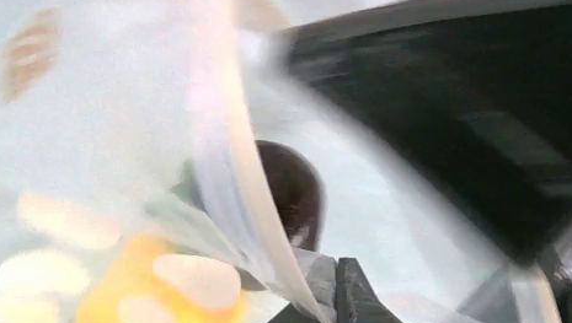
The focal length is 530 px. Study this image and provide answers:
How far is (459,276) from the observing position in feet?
1.478

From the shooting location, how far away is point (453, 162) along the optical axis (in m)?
0.120

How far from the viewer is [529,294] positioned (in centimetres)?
51.1

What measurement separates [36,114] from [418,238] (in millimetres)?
300

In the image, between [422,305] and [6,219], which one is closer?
[6,219]

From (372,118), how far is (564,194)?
4.6cm

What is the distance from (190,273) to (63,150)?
121mm

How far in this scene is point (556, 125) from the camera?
3.94 inches

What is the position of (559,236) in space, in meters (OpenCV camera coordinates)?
(0.062, 0.017, 0.113)

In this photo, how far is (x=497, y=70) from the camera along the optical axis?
103 mm

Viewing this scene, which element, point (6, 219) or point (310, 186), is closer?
point (310, 186)

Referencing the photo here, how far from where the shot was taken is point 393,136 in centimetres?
12.6

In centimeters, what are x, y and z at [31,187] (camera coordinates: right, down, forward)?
(-15.0, 1.6, 33.1)

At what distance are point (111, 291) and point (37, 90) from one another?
0.142m

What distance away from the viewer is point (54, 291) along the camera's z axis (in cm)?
30.3

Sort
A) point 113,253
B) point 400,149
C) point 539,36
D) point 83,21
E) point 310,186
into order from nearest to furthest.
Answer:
point 539,36 → point 400,149 → point 310,186 → point 113,253 → point 83,21

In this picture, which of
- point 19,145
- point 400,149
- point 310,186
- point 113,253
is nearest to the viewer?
point 400,149

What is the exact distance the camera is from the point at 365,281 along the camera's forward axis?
123 millimetres

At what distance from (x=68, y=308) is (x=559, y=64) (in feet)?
0.928

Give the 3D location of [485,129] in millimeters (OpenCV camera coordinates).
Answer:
(43, -7, 111)

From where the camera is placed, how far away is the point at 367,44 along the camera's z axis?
11.7 cm

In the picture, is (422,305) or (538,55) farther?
(422,305)
